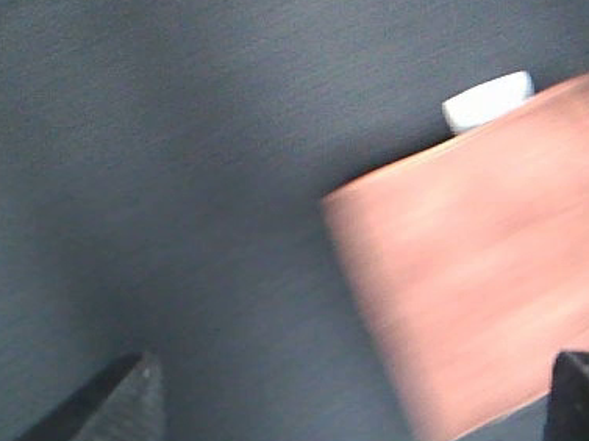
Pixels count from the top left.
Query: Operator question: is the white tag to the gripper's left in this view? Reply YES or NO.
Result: NO.
